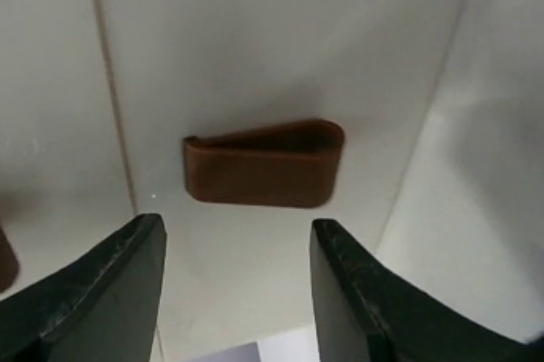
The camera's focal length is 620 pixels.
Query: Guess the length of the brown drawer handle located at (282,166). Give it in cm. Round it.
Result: 3 cm
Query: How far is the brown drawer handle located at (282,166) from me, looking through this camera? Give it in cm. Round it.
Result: 14 cm
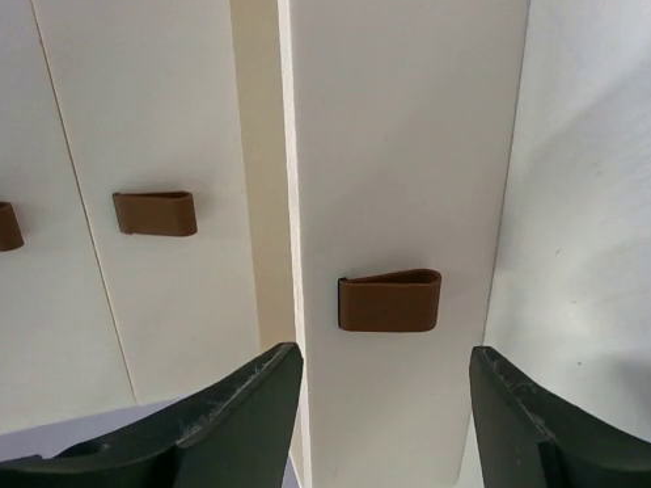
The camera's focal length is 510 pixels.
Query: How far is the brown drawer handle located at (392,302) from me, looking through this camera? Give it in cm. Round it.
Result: 19 cm
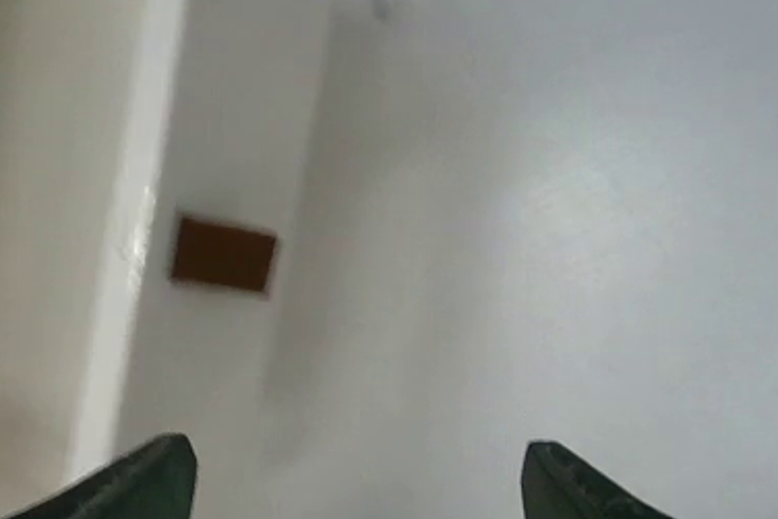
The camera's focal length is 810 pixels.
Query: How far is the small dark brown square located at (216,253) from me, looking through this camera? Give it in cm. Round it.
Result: 23 cm
